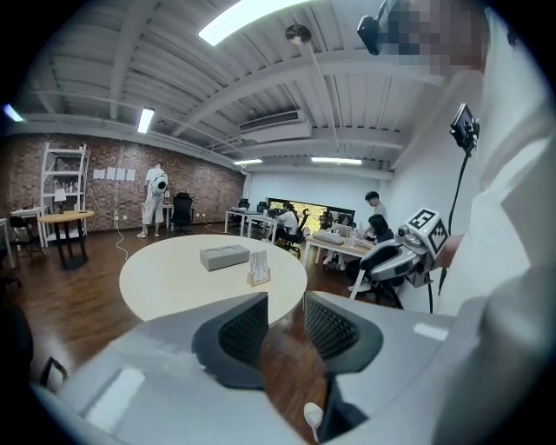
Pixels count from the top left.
pixel column 400, row 201 distance to camera ... 6.5 feet
closest between pixel column 338, row 318 and pixel column 175, row 185 ... pixel column 338, row 318
pixel column 214, row 163 observed depth ... 13.7 feet
depth margin pixel column 356, row 184 over pixel column 289, row 139 ... 2.3 feet
pixel column 268, row 194 distance to camera ... 15.8 feet
